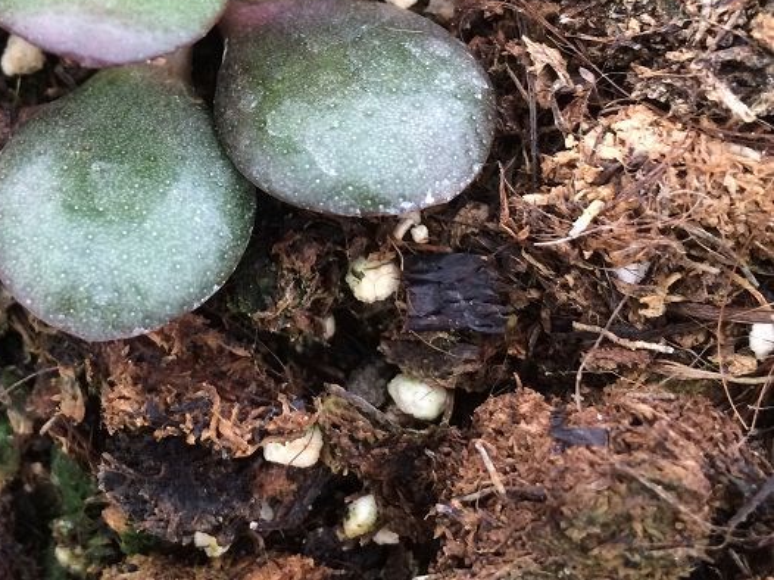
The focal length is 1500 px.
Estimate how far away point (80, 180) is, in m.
0.15
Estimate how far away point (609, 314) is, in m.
0.15
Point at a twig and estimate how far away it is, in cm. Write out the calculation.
Position in the image: (624, 340)
Endpoints: (574, 326), (676, 351)
Apparent span = sqrt((676 - 574)^2 + (351 - 326)^2) = 105 px
Physical span ≈ 1.1 cm
Depth = focal length * physical span / apparent span = 1500 * 1.1 / 105 = 15.7 cm
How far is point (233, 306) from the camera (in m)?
0.17
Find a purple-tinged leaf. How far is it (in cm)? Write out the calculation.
Position in the image: (115, 208)
Endpoints: (30, 308), (203, 111)
Apparent span = sqrt((203 - 30)^2 + (308 - 111)^2) = 262 px
Physical span ≈ 2.7 cm
Depth = focal length * physical span / apparent span = 1500 * 2.7 / 262 = 15.5 cm
